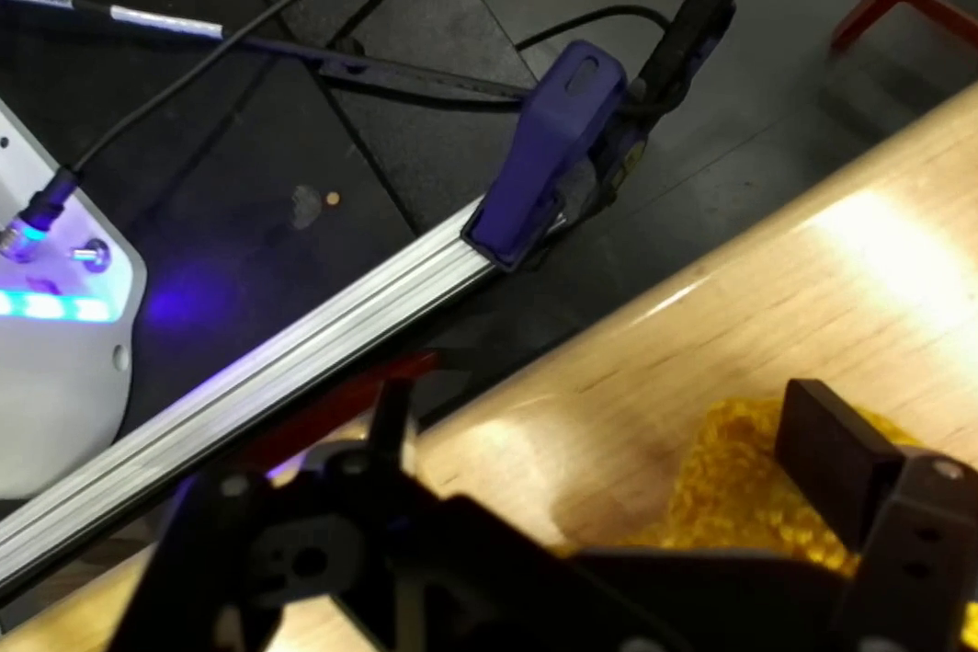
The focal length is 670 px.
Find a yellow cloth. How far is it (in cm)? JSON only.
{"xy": [738, 507], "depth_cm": 16.1}
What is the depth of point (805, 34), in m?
1.090
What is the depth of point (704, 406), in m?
0.191
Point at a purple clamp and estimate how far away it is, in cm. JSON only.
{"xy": [571, 104], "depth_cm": 21.2}
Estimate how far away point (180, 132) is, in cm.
32.0
